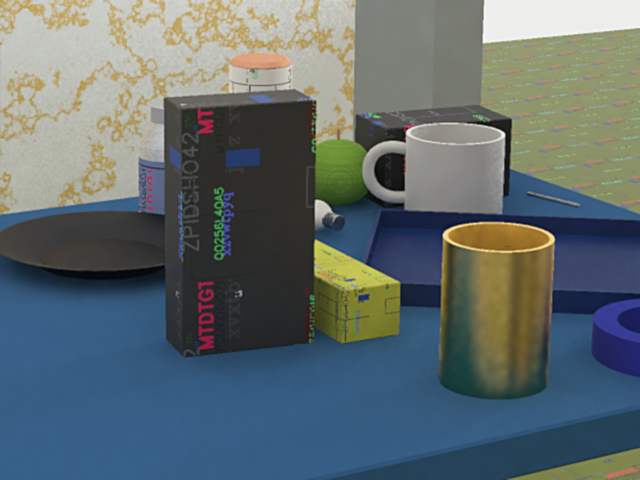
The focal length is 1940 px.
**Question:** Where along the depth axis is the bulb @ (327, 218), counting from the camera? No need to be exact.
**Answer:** About 160 cm

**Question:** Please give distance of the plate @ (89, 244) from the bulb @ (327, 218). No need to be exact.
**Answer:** About 20 cm

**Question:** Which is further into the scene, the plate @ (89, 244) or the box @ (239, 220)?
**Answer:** The plate

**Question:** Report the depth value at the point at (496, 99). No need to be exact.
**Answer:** About 615 cm

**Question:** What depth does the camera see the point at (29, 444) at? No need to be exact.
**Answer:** About 116 cm

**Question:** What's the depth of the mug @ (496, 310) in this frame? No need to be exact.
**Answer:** About 123 cm

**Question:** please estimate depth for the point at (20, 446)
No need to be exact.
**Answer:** About 116 cm

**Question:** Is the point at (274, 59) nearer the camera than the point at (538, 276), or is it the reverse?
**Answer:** The point at (538, 276)

